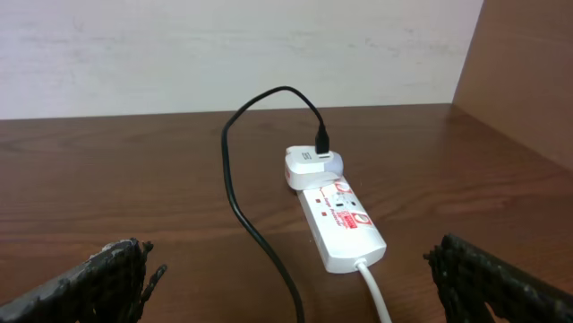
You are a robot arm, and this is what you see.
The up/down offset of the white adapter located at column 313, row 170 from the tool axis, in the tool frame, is 0.08 m down.
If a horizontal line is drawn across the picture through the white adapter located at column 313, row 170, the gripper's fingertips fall below it.
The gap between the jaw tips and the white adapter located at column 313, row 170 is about 0.25 m.
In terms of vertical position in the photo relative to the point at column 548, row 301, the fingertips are further up.
